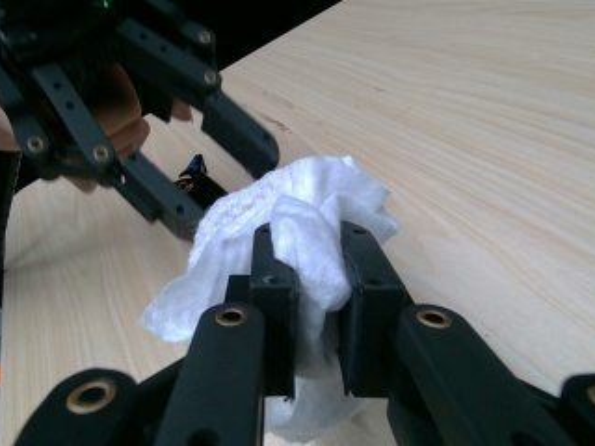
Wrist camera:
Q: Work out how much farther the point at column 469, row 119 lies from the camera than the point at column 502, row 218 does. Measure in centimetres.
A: 6.5 cm
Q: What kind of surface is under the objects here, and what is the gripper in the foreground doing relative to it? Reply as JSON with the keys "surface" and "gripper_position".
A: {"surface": "light wood-grain tabletop", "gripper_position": "above the tabletop"}
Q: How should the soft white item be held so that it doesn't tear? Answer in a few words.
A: Pinch gently, without pulling hard.
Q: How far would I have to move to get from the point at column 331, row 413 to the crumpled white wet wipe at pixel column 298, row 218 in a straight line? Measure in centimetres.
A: 4.6 cm
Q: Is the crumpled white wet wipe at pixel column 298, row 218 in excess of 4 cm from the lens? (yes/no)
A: Yes
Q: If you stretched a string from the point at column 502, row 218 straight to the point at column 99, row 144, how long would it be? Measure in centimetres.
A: 19.4 cm
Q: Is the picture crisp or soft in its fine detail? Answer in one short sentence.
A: The picture is somewhat soft and grainy, with little fine detail.
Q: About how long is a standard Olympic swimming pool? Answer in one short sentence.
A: A standard Olympic swimming pool is 50 metres long.
